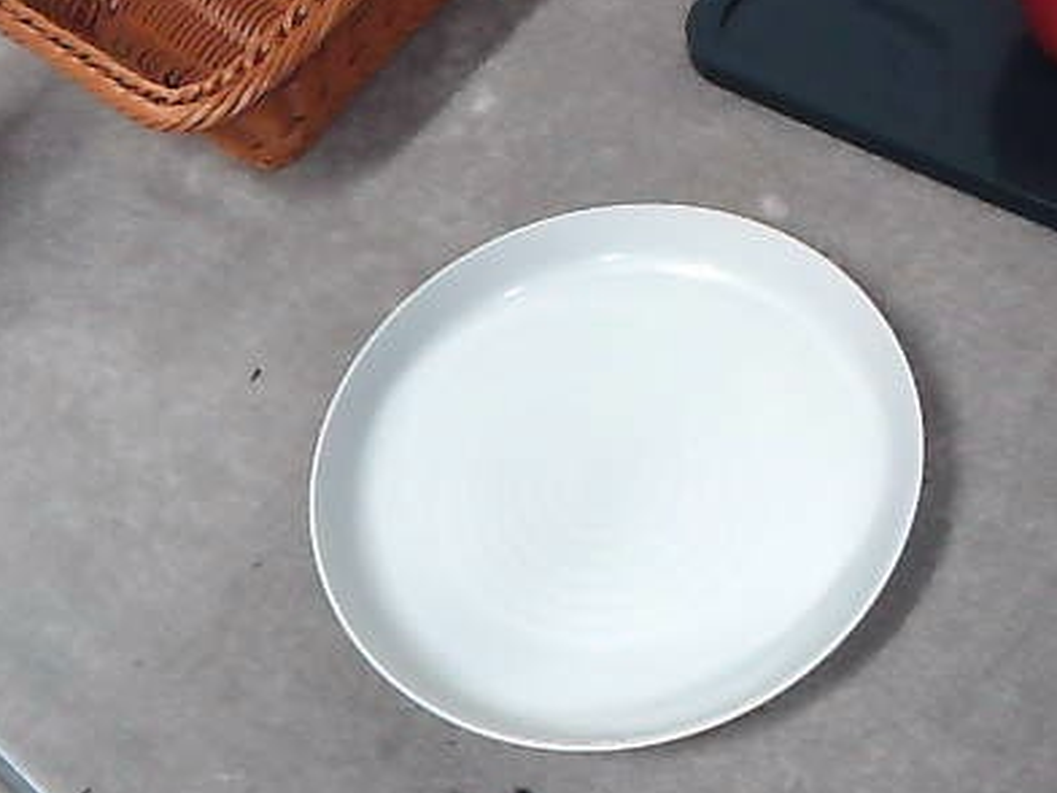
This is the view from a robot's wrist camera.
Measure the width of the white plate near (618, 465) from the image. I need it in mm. 185
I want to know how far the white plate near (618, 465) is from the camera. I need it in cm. 38.1
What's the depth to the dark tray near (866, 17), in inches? 16.9
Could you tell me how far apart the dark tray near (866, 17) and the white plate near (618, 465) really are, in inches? 7.5
